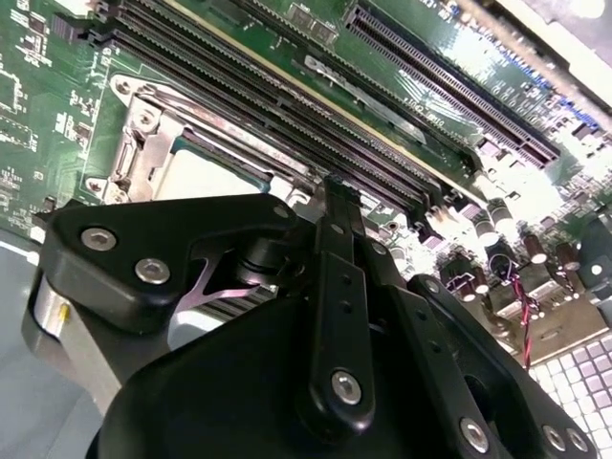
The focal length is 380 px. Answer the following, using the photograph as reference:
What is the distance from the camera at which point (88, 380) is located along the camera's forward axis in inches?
2.74

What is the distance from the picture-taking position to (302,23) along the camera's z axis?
0.123 metres

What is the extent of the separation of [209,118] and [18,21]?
72 millimetres

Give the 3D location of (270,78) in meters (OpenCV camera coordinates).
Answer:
(-0.012, -0.052, 0.133)

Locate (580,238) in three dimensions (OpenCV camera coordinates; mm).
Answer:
(124, 5, 168)

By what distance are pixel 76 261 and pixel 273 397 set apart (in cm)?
4.2

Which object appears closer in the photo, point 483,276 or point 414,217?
point 414,217

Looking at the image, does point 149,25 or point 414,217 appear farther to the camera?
point 414,217

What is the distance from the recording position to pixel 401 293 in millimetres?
97

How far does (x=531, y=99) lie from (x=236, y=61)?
0.103 m

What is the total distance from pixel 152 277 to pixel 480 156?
0.129m

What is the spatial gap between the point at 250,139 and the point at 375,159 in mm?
50

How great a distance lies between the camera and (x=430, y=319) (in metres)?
0.090

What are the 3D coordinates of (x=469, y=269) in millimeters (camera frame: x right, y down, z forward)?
(76, 19, 175)

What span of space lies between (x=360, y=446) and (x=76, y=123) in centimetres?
16.1

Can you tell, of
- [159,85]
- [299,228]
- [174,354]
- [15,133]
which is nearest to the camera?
[174,354]

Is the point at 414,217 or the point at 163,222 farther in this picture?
the point at 414,217

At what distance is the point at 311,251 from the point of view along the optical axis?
0.108m

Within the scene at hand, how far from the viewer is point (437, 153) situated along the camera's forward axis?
4.98 inches

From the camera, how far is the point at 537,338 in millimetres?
176

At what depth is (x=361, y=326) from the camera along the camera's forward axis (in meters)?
0.078

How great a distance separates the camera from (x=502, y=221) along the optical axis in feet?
0.514

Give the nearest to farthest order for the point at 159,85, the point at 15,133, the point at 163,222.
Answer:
the point at 163,222, the point at 159,85, the point at 15,133
